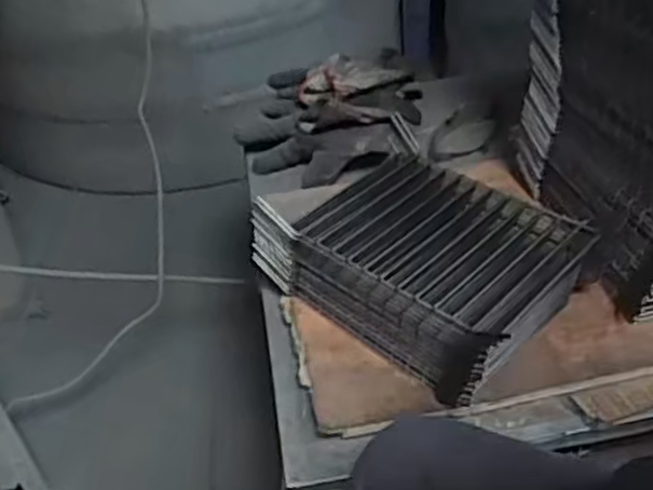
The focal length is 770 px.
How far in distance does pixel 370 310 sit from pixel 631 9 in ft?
1.206

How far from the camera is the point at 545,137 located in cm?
89.8

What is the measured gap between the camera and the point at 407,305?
2.274 ft

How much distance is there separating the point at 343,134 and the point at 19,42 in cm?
96.6

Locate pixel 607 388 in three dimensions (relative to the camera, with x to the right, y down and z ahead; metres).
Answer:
(0.266, 0.135, 0.724)

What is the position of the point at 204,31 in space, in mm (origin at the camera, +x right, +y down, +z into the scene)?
(-264, -465, 1671)

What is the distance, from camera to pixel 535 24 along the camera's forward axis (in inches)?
32.34

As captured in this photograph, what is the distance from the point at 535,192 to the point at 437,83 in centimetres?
32.8

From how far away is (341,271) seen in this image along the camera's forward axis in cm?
74.5

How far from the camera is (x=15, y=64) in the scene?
1685mm

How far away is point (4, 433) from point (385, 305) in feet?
2.364

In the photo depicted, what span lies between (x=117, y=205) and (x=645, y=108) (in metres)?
1.458

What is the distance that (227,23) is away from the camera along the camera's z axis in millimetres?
1673

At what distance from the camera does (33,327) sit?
1.533 meters

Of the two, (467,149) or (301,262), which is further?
(467,149)

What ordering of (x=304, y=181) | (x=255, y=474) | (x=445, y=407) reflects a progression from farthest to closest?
(x=255, y=474) → (x=304, y=181) → (x=445, y=407)

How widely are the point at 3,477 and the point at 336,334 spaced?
0.647 meters

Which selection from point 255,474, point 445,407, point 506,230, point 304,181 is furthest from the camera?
point 255,474

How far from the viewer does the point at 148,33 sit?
1.615 metres

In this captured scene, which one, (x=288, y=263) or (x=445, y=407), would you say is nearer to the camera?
(x=445, y=407)

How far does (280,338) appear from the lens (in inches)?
32.36

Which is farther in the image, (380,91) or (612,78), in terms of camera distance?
(380,91)

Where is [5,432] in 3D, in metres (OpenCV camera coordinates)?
(-0.468, 0.273, 1.167)
